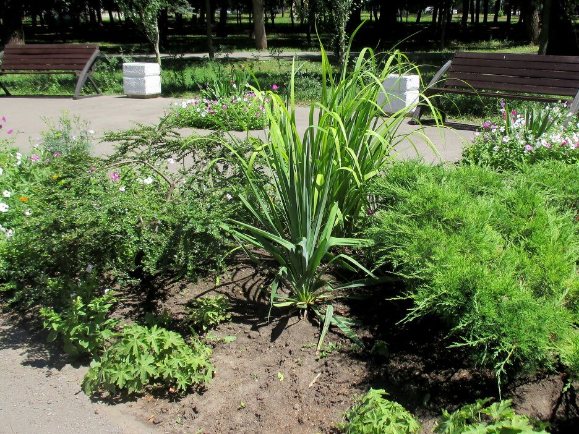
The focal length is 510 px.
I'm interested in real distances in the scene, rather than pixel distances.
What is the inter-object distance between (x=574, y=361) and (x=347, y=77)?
2052 millimetres

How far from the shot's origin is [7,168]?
14.6 ft

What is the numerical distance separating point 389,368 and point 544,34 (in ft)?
55.0

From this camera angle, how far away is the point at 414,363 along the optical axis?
103 inches

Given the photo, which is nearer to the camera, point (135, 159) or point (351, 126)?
point (351, 126)

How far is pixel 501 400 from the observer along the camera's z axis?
2096 millimetres

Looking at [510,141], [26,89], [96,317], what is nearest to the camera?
[96,317]

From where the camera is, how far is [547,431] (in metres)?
2.00

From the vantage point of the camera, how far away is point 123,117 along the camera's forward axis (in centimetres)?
894

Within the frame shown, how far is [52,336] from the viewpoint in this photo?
2.94 m

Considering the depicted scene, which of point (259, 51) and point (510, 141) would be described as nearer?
point (510, 141)

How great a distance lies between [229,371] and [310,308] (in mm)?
661

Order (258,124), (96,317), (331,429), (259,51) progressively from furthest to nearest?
(259,51)
(258,124)
(96,317)
(331,429)

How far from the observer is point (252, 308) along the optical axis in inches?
126

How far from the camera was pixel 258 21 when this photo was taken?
22.8 m

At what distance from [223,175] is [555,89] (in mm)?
6087

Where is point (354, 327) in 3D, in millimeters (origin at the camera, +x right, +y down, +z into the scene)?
(375, 640, 2941)

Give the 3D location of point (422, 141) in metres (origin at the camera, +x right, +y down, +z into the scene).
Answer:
(1.92, -1.09, 7.32)

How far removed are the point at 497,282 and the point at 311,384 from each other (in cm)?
104

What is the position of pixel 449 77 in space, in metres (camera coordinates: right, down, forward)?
(2.65, -2.31, 8.40)

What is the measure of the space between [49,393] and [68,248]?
2.63 feet

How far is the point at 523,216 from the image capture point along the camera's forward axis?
9.37 feet
